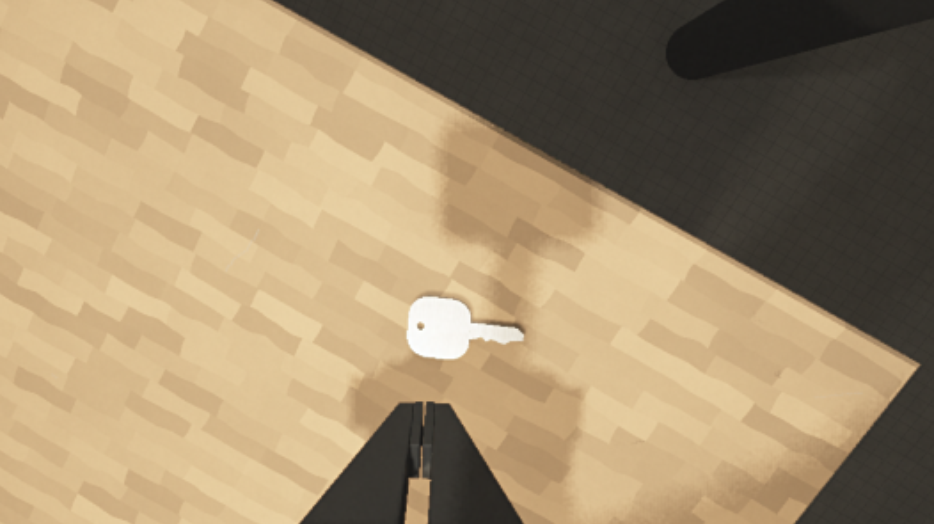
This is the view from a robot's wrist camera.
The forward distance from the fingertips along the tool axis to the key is 9.7 centimeters.
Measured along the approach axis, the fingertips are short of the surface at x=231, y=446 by 9.8 centimeters.
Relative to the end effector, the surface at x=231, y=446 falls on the left.
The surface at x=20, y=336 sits 24.5 centimeters from the gripper's fingertips.
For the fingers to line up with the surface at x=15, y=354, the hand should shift 21.2 centimeters left.
